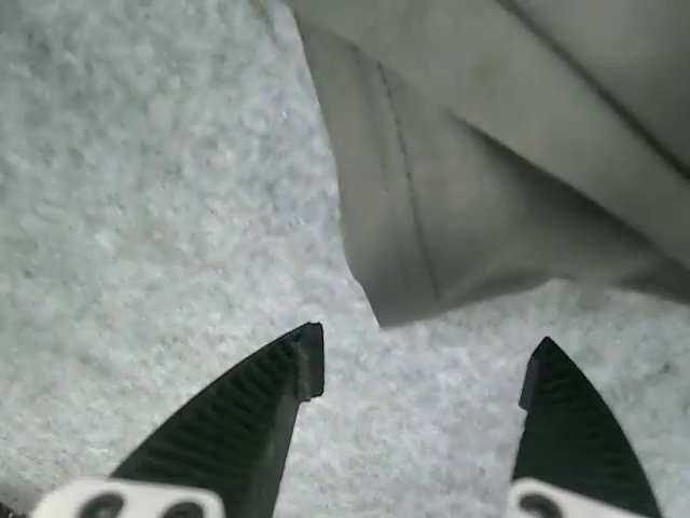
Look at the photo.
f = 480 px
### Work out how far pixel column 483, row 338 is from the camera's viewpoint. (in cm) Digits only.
14.7

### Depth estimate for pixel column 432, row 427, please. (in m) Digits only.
0.173

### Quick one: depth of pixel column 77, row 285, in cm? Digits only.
15.1

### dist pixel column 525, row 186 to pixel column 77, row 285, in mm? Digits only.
134

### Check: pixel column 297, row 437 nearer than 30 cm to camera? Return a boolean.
True

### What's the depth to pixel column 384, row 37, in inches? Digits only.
4.1

